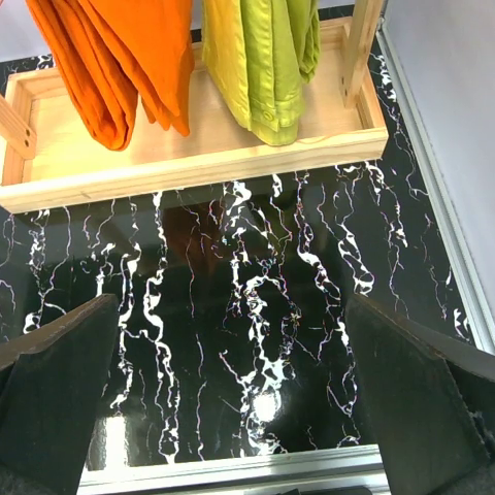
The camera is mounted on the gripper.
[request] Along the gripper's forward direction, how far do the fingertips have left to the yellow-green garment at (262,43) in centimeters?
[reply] 32.4 centimeters.
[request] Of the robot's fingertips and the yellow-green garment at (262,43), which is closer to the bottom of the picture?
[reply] The robot's fingertips.
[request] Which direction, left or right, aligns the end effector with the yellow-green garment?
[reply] Right.
